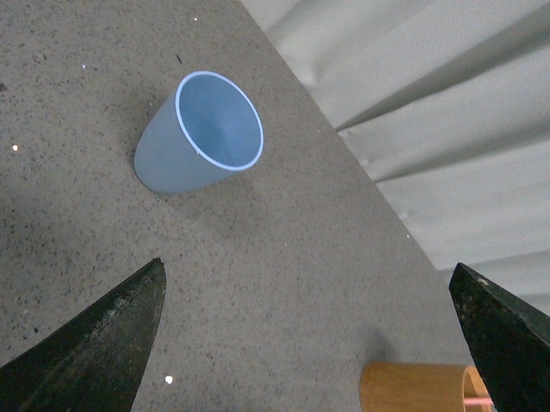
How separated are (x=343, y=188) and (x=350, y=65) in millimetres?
186

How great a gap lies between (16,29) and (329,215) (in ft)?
1.313

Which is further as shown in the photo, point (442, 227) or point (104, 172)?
point (442, 227)

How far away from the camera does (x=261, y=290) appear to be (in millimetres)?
377

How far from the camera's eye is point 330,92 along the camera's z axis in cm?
54.7

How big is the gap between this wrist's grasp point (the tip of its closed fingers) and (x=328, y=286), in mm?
372

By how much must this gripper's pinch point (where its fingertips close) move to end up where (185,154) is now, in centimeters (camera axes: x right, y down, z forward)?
(-7.1, -6.1, 13.8)

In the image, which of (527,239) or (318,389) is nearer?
(318,389)

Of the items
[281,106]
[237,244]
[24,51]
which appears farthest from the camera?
[281,106]

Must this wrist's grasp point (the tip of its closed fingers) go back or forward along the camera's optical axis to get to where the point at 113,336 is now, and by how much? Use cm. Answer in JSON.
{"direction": "back", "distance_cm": 2.8}

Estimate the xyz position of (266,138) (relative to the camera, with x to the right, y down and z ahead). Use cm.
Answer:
(-1.0, -9.6, 45.4)

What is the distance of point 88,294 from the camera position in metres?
0.255

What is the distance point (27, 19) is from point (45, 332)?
0.809 feet

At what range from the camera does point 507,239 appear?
2.039ft

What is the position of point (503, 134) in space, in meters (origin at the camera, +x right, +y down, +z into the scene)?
(0.340, -0.115, 0.505)

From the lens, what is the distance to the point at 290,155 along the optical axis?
481mm

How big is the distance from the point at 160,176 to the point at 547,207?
602 millimetres

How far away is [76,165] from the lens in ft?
0.898

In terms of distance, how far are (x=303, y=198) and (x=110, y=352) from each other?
1.347ft

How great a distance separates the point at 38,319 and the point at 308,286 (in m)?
0.285

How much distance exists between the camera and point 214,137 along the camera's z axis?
31.5 cm

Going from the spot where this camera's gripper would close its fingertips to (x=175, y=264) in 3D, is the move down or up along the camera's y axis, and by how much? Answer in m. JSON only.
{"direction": "down", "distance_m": 0.027}

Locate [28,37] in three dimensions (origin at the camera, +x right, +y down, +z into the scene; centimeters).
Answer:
(-19.7, -14.0, 27.3)

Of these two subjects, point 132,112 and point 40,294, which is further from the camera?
point 132,112

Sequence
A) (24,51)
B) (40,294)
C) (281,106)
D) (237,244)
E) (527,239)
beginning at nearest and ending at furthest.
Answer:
(40,294)
(24,51)
(237,244)
(281,106)
(527,239)

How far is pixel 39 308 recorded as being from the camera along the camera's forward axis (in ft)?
0.763

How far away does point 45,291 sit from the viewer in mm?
237
